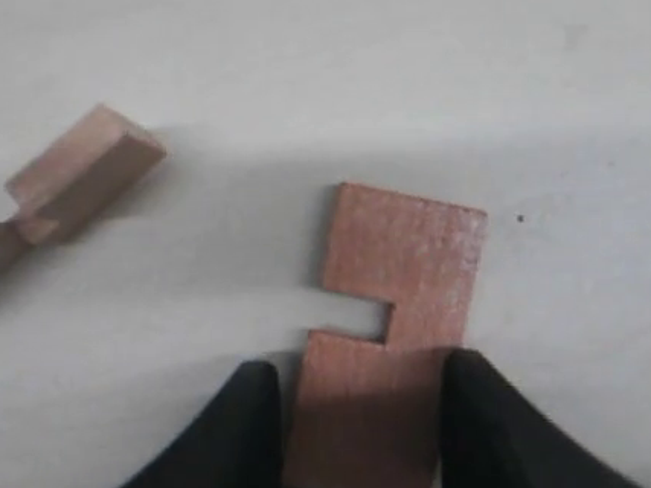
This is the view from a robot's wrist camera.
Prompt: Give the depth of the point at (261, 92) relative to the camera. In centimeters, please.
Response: 13.1 centimetres

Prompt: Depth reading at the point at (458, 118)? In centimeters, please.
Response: 13.1 centimetres

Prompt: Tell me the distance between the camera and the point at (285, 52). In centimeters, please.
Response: 13.1 centimetres

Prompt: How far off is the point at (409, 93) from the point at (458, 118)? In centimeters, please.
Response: 1.0 centimetres

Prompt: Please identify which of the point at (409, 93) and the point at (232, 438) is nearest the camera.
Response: The point at (232, 438)

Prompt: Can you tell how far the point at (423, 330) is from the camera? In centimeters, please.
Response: 13.0 centimetres

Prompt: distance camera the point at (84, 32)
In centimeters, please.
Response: 13.1 centimetres

